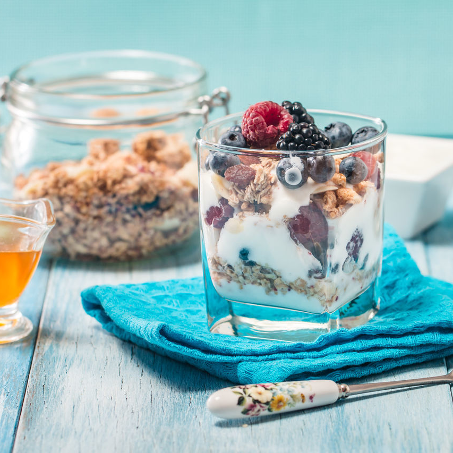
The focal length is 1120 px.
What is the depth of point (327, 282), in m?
0.49
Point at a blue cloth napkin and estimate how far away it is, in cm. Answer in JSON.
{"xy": [332, 354], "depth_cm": 49.4}
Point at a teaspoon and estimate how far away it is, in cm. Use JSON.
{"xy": [331, 390], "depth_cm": 46.9}
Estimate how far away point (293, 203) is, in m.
0.47
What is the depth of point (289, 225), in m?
0.47
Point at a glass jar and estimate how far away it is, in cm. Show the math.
Position in the image: (109, 148)
Edge pixels: (72, 54), (147, 252)
Size in the image = √((147 − 72)² + (252 − 54)²) = 212 px
Real size ≈ 12.2 cm
Distance = focal length × real size / size in the image = 1120 × 12.2 / 212 = 64.5 cm
